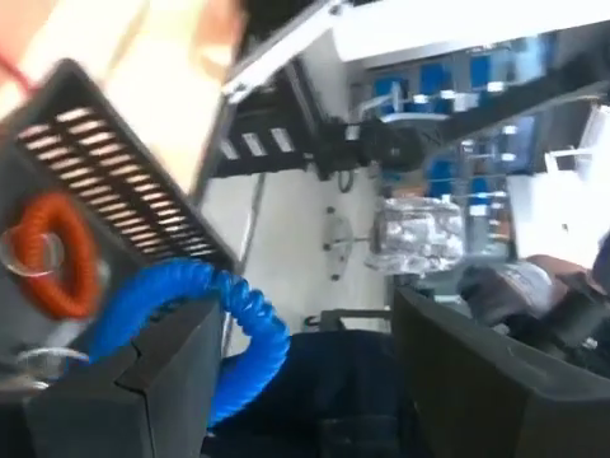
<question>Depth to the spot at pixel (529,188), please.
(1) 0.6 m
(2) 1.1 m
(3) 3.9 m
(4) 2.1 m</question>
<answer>3</answer>
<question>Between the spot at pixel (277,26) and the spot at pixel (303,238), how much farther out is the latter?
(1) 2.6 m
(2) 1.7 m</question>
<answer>1</answer>
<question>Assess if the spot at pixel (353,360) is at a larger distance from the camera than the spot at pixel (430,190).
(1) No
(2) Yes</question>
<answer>1</answer>
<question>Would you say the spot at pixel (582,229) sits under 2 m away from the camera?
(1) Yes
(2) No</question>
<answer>2</answer>
